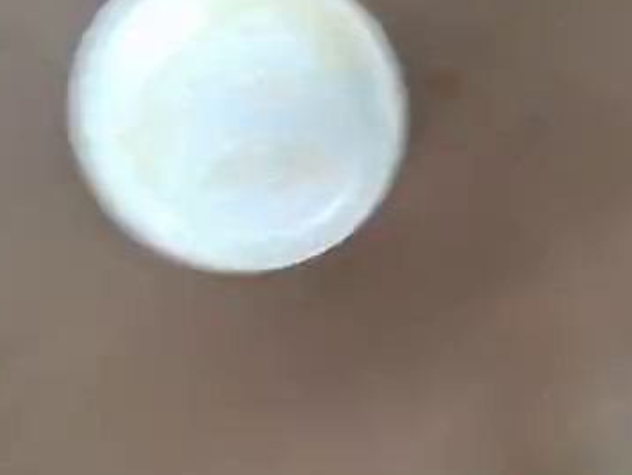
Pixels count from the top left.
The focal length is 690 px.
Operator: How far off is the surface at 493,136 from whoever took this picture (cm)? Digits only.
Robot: 44.4
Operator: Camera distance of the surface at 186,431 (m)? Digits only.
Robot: 0.520
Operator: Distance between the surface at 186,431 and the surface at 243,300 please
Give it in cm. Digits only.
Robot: 12.0
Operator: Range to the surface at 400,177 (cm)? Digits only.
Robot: 45.0
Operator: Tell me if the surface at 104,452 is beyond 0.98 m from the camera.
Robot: No
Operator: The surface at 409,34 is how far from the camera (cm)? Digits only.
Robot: 41.6
